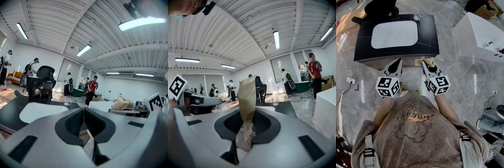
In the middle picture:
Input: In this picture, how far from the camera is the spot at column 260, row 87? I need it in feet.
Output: 3.0
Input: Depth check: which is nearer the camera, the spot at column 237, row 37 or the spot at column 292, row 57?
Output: spot at column 237, row 37
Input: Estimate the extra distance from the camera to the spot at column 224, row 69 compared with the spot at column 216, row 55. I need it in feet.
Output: 7.2
